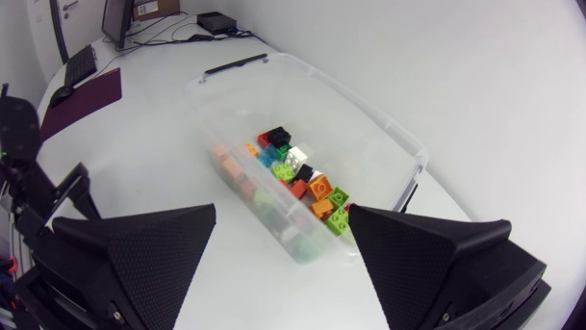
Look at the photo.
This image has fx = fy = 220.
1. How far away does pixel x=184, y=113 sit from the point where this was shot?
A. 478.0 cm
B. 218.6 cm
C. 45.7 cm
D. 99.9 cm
C.
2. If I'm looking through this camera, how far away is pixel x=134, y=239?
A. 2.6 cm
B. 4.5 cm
B.
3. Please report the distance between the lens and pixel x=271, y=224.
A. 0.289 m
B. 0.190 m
A.
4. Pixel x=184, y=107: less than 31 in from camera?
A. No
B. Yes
B.
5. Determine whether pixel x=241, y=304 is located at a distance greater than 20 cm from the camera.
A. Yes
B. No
A.
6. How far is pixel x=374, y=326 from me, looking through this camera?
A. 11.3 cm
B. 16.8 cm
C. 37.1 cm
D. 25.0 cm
D.
